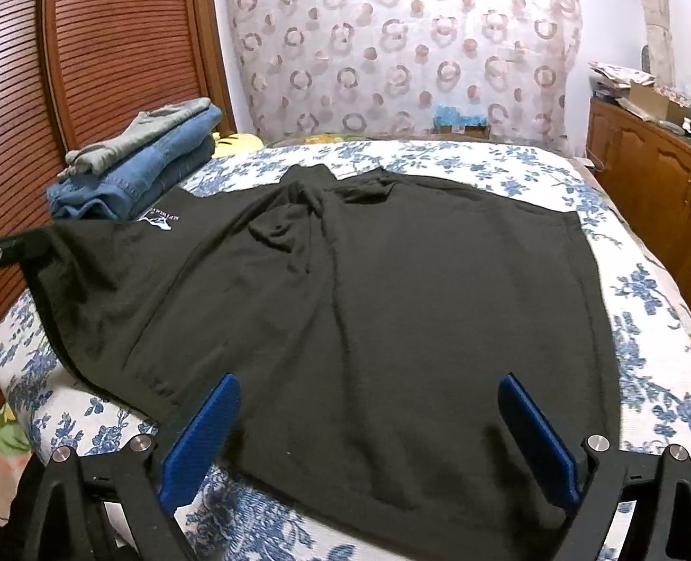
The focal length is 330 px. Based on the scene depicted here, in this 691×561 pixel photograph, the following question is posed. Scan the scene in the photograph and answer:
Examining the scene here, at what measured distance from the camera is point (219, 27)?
1729mm

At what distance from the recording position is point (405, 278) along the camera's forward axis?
0.717ft

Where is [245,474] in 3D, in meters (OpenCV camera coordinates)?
(-0.046, 0.085, 0.125)

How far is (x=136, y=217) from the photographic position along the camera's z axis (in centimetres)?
39.8

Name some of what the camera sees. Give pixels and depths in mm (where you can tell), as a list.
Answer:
- black pants (372, 304): 201 mm
- curtain (403, 34): 1648 mm
- bed (657, 346)

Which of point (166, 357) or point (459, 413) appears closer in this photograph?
point (459, 413)

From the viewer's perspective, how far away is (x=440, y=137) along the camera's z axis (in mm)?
1420

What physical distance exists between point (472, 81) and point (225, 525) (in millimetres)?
2272

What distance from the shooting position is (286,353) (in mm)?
177

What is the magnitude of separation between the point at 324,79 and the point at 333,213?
2.115m

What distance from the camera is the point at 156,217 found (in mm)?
366

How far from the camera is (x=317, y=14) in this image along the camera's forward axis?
5.440ft

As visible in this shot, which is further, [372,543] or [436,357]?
[436,357]

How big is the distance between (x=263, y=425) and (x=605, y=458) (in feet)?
0.458

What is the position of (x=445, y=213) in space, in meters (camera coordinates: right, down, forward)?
(0.087, -0.059, 0.280)

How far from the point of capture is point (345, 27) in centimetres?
169.0

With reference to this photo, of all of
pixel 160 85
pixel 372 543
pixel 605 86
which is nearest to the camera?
pixel 372 543

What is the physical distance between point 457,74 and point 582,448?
2.229m
